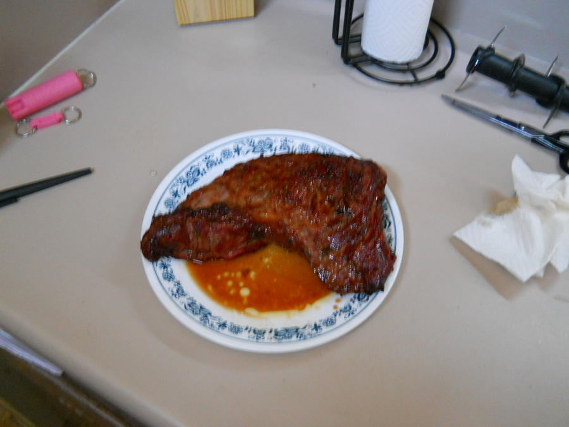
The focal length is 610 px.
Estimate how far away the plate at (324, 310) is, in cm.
61.5
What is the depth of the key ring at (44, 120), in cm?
71.0
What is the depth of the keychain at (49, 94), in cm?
72.3
